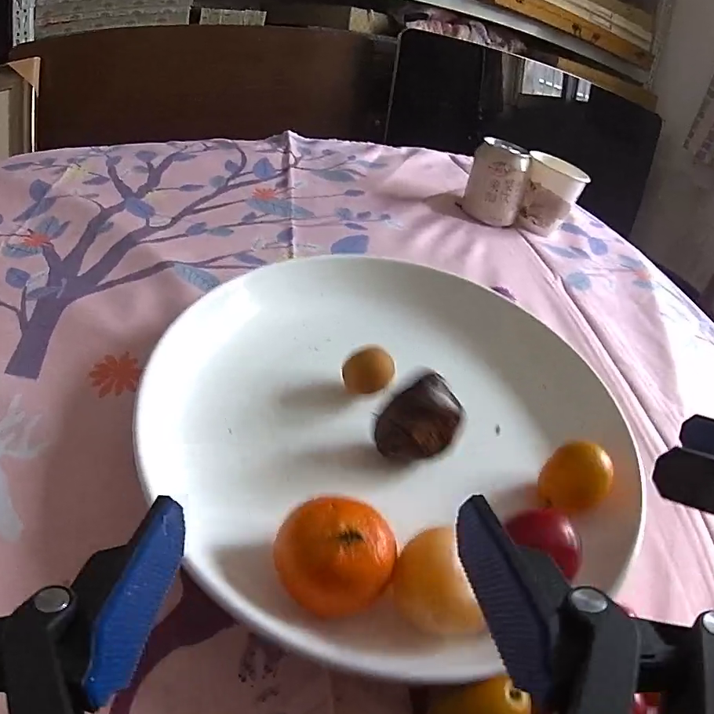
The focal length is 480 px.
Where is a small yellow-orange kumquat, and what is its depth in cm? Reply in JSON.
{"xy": [576, 477], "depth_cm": 20.3}
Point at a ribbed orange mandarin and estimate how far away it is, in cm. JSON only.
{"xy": [335, 555], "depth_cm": 15.4}
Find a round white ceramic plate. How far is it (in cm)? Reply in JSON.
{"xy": [249, 338], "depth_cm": 26.9}
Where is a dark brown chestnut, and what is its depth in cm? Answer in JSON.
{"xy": [417, 426], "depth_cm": 21.6}
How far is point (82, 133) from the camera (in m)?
0.952
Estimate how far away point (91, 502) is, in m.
0.199
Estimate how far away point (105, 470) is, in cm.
21.3
